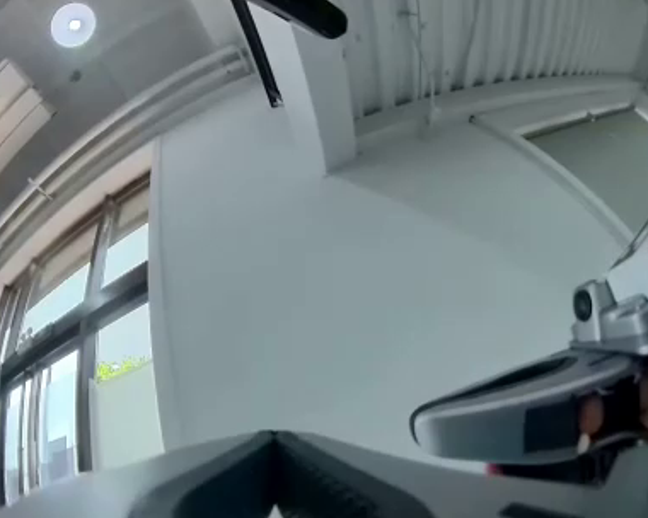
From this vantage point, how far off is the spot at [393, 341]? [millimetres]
866 millimetres, roughly.
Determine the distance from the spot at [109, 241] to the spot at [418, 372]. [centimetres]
My estimate is 297.9 centimetres.
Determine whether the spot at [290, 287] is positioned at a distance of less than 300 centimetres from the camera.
Yes
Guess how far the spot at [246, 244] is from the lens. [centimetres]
About 125.7 centimetres.
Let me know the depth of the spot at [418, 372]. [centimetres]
Depth: 78.9 centimetres.
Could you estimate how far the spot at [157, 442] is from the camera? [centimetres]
97.2 centimetres or so.
